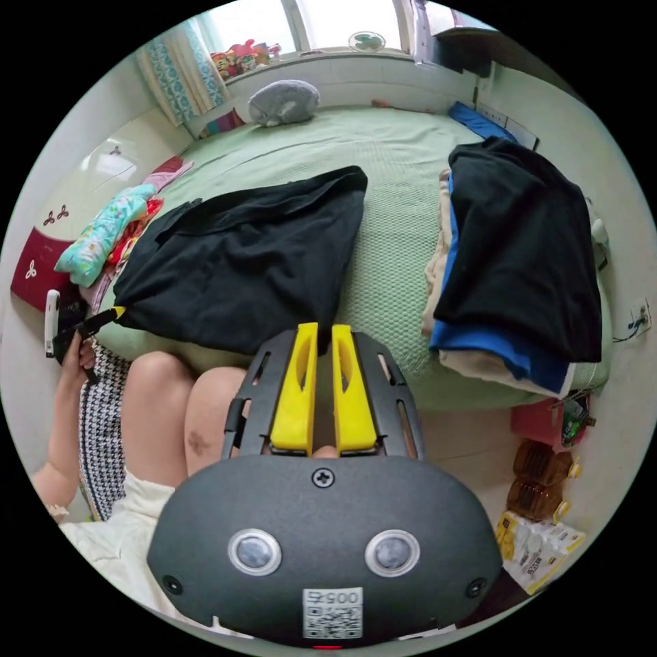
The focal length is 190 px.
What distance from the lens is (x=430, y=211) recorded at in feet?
0.944

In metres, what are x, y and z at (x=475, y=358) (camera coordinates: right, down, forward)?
(0.155, 0.027, 0.163)

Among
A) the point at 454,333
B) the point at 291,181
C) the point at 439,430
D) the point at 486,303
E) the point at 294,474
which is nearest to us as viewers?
the point at 294,474

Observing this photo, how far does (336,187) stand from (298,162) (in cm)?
23.9

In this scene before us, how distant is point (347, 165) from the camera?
0.377m

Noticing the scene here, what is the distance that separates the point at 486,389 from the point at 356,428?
0.293m

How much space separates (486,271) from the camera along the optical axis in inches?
4.62

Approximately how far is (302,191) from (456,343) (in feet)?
1.274

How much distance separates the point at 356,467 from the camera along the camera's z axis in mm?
46

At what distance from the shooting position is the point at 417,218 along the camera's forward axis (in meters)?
0.288

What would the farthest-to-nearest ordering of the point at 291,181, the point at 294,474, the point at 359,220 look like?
1. the point at 291,181
2. the point at 359,220
3. the point at 294,474

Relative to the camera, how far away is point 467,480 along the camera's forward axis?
515mm

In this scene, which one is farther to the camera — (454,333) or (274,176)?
(274,176)

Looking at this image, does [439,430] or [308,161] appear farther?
[439,430]

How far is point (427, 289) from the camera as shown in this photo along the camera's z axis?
25.1 centimetres

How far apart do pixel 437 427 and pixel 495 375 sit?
60.2 centimetres

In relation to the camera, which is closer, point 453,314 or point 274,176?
point 453,314

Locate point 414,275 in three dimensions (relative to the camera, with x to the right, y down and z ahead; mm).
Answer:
(130, -84, 260)

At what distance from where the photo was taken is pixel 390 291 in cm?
25.8

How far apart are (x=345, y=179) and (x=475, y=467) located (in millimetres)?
1060

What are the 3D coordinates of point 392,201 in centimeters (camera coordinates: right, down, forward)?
(12.7, -25.2, 30.8)

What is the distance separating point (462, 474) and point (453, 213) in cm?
89.1

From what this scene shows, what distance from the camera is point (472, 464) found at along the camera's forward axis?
0.534 m
